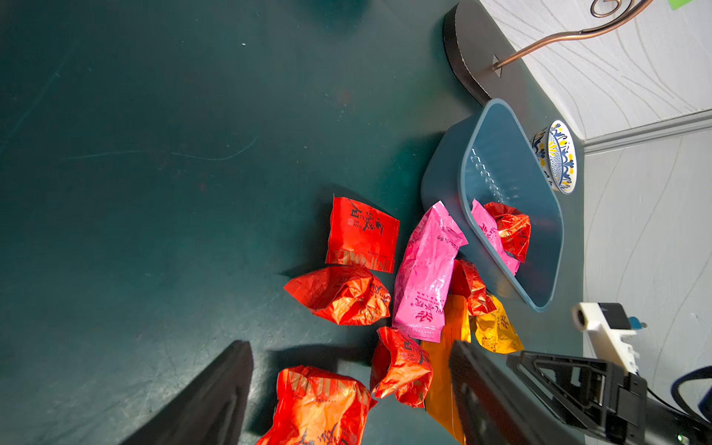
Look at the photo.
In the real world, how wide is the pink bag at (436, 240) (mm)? 46mm
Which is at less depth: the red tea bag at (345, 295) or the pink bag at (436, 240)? the red tea bag
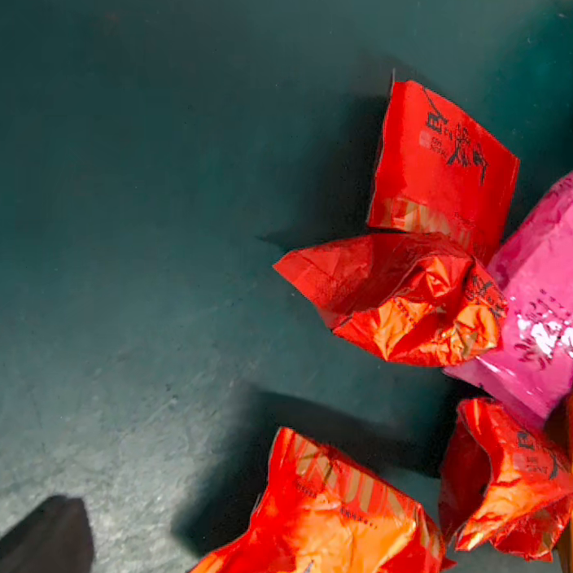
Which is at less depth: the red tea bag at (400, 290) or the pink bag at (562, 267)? the red tea bag
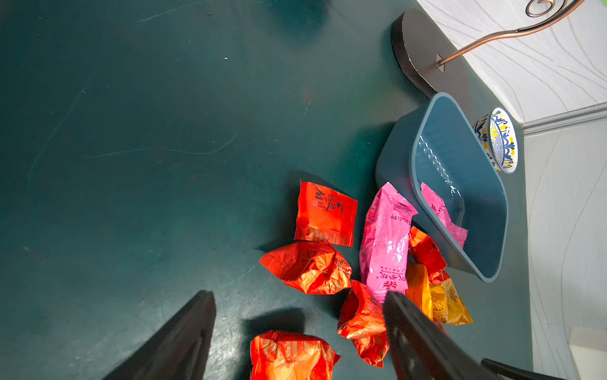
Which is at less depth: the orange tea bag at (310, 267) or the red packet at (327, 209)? the orange tea bag
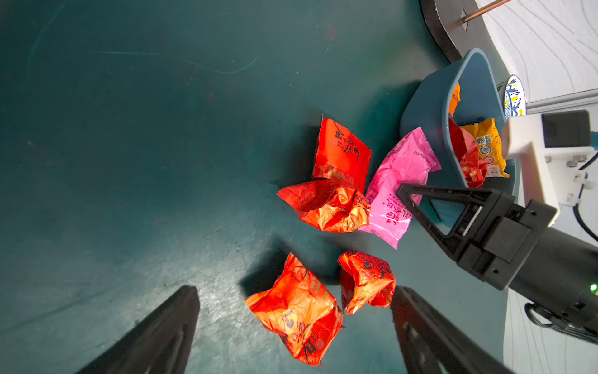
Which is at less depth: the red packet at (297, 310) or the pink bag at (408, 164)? the red packet
